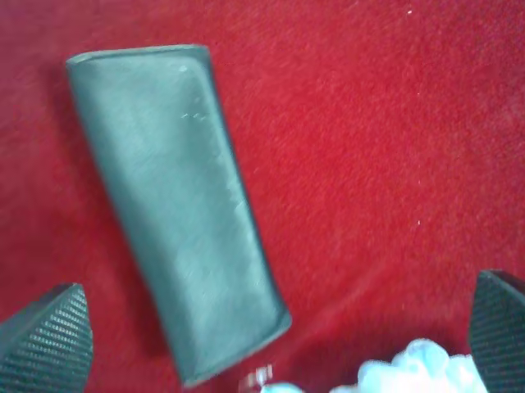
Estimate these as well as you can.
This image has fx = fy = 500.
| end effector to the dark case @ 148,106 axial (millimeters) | 149 |
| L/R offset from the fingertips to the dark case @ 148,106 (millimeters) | 60 left |
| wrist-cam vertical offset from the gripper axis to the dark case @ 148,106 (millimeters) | 15 up |
